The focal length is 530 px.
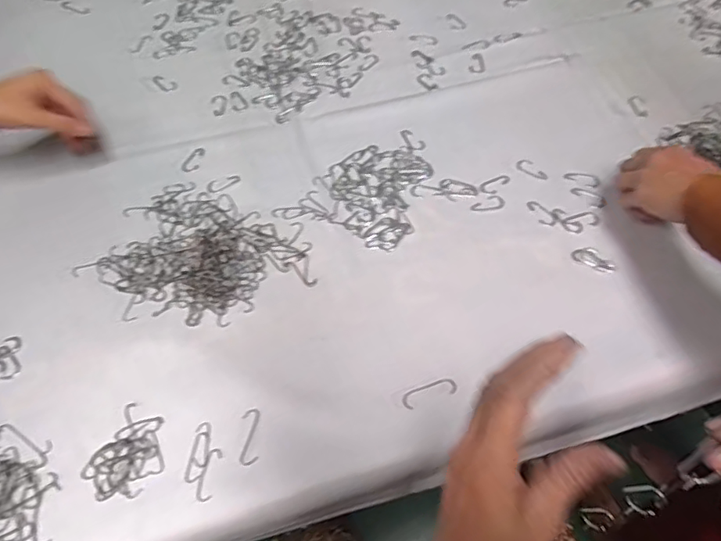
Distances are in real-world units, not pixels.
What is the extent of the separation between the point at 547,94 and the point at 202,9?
0.487 meters

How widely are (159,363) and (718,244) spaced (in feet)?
1.590

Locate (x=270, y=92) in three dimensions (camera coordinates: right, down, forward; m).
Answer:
(-0.113, -0.222, 0.665)

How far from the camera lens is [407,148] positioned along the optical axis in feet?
2.032

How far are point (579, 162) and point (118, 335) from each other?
1.712 ft

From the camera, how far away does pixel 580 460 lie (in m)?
0.256

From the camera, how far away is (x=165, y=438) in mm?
456

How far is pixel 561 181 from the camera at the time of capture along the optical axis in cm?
59.2

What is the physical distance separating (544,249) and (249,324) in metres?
0.307

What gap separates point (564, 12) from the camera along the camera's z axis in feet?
2.411

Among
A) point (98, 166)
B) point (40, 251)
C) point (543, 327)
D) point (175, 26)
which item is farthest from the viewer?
point (175, 26)

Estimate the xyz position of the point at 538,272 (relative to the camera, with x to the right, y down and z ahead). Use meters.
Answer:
(0.178, 0.002, 0.533)

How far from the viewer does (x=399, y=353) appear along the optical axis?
19.35 inches

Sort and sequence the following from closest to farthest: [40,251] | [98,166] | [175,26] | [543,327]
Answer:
[543,327] → [40,251] → [98,166] → [175,26]

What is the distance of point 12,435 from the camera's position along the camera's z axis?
461 millimetres

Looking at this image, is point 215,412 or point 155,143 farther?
point 155,143

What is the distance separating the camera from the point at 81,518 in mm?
423

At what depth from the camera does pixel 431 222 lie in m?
0.569

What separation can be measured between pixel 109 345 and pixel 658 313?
1.701ft

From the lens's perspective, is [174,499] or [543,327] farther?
[543,327]

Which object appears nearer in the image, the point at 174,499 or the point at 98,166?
the point at 174,499

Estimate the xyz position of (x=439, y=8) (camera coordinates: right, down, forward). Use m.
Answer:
(0.109, -0.363, 0.738)

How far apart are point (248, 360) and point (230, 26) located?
488mm
